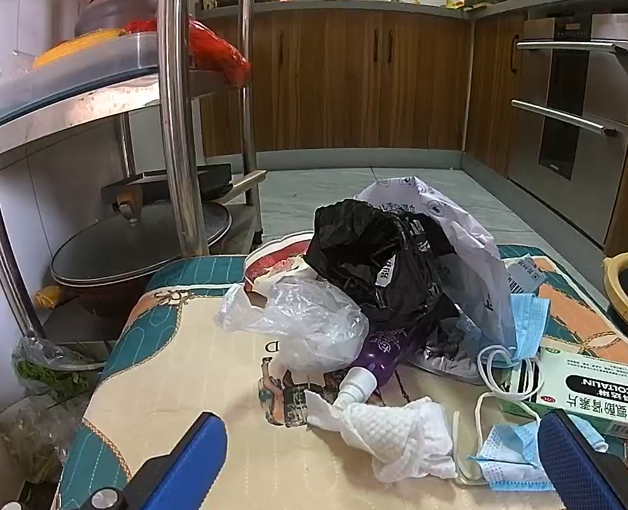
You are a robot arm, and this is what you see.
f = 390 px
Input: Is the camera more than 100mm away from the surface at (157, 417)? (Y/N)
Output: Y
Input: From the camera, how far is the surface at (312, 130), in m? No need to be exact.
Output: ~1.69m
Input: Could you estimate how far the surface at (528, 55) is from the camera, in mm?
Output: ~1026mm
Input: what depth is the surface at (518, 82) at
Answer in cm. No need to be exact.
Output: ~112cm
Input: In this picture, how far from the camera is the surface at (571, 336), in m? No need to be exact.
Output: ~0.30m
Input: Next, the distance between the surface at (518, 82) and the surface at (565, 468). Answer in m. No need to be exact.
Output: ~1.40m
